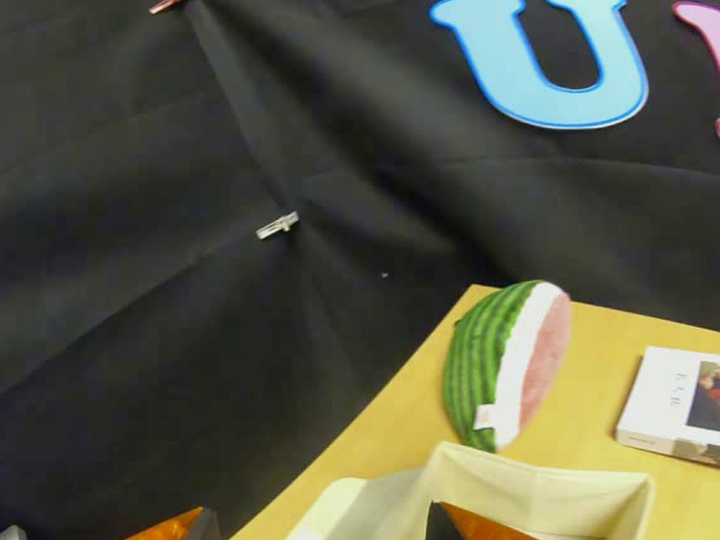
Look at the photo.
From where the picture was taken, the open storage box located at <388, 520> is about 30.5 cm away.
As the crow flies, the point at <352, 216> to the open storage box located at <388, 520> is 79.4 cm.
From the camera's viewpoint, the farther of the point at <174, 497> and the point at <297, 485> is the point at <174, 497>.
The distance from the camera to the point at <494, 296> is 63.1 cm.
The estimated depth of the point at <352, 216> from the camera is 99.3 cm.
